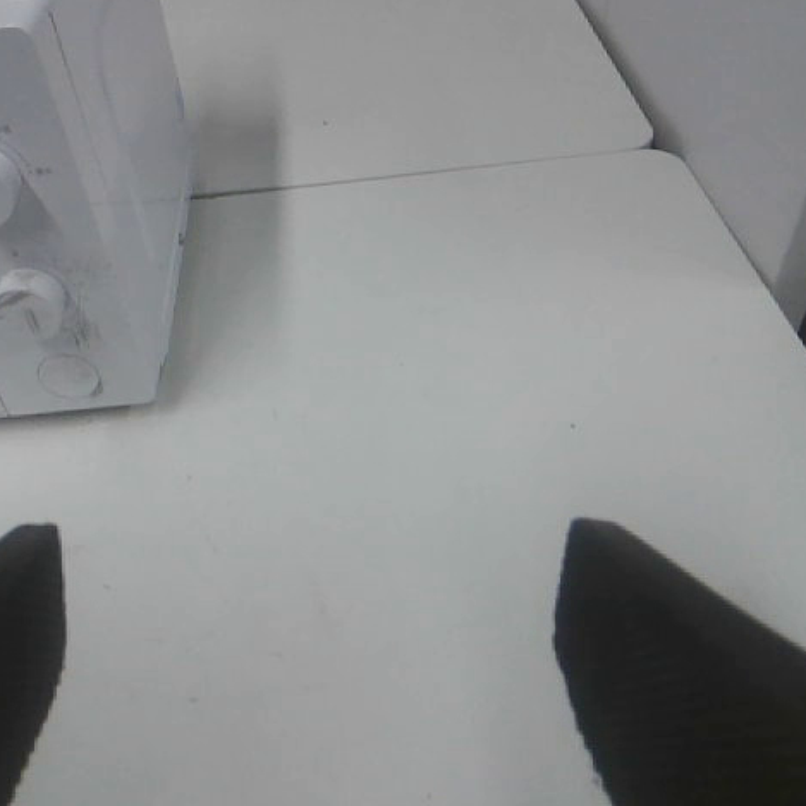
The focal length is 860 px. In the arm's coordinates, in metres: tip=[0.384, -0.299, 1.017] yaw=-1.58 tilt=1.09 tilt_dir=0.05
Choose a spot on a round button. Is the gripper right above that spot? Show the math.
Round button: pixel (66, 375)
Spot straight below the gripper: below the picture
Error right in the picture ≈ -0.163 m
Error up in the picture ≈ 0.276 m
Picture right, in the arm's axes = (cos(yaw), sin(yaw)) = (cos(-1.58), sin(-1.58)) = (-0.009, -1.000)
Picture up, in the arm's axes = (-sin(yaw), cos(yaw)) = (1.000, -0.009)
Move = error right × picture right + error up × picture up = -0.163 × (-0.009, -1.000) + 0.276 × (1.000, -0.009) = (0.277, 0.161) m
New position = tip + move = (0.384, -0.299) + (0.277, 0.161) = (0.661, -0.138) m
Distance to move = √(0.277² + 0.161²) = 0.320 m
Lined up (within 0.02 m)? 0.320 ≥ 0.02, so no
